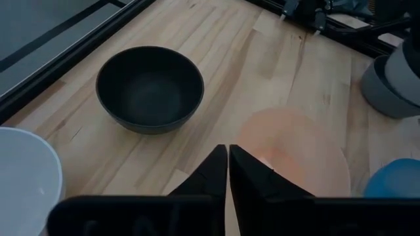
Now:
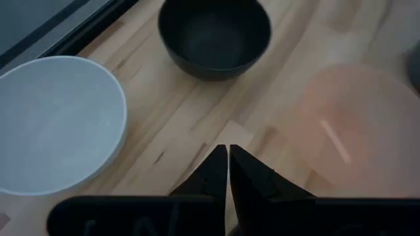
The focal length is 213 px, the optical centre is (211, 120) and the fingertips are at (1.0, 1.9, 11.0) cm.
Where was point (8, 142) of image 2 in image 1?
out of view
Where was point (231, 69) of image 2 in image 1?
[172, 123]
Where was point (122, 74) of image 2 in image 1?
[61, 136]
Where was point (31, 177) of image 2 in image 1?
out of view
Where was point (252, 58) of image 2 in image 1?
[190, 110]
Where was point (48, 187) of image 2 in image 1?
out of view
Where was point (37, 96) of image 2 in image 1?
out of view
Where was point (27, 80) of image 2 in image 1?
out of view
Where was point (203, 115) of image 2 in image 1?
[149, 167]
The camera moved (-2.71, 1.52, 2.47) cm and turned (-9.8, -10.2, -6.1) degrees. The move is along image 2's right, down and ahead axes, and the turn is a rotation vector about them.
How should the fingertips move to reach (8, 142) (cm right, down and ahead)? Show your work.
Same point in image 1: out of view, so can't triangulate
Depth ~ 23.2 cm
Right of the camera ~ -22.4 cm
Down from the camera ~ 2.5 cm
From the fingertips = (right, down, depth) - fingertips = (-22.4, 2.5, 23.2) - (1.0, 1.9, 11.0) = (-23.4, 0.6, 12.2) cm
Would the fingertips close on that exact spot? no
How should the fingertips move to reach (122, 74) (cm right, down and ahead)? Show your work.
Same point in image 1: (61, 136)
Lens distortion: small
Without the rotation = (61, 136) rotated by (9.8, 10.2, 6.1) degrees = (112, 87)
Disparity in y = 87 - 74 = 13 px
Pixels from centre = 87 - 120 = -33 px
Depth = (focal length * move down - pixels from centre * move ahead) / disparity = (213 * 1.52 - (-33) * 2.47) / 13 = (323.76 - (-81.51)) / 13 = 405.27 / 13 = 31.2 cm
Right of the camera = (x - centre x) * depth / focal length = (122 - 211) * 31.2 / 213 = -13.0 cm
Down from the camera = (y - centre y) * depth / focal length = (74 - 120) * 31.2 / 213 = -6.7 cm
From the fingertips = (right, down, depth) - fingertips = (-13.0, -6.7, 31.2) - (1.0, 1.9, 11.0) = (-14.0, -8.6, 20.2) cm
Would the fingertips close on that exact spot? no
